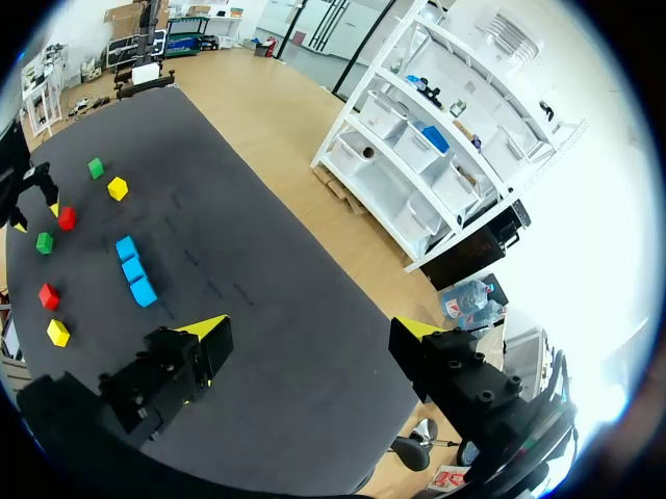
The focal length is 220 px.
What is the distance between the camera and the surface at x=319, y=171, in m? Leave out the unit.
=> 1.660
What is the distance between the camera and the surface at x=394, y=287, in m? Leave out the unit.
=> 1.447
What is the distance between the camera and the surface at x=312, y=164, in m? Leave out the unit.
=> 1.663
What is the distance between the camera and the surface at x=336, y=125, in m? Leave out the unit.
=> 1.358
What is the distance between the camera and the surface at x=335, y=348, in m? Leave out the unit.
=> 0.349
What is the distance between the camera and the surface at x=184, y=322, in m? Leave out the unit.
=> 0.266
